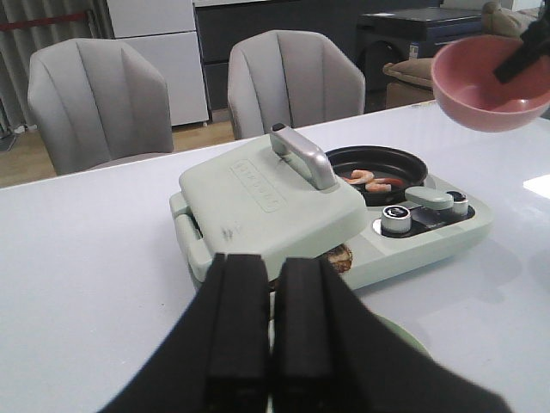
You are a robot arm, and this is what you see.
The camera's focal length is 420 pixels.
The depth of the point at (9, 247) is 25.0 inches.
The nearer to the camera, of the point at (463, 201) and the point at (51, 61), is the point at (463, 201).
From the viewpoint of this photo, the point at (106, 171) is 34.0 inches away.
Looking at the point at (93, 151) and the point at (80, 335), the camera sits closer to the point at (80, 335).
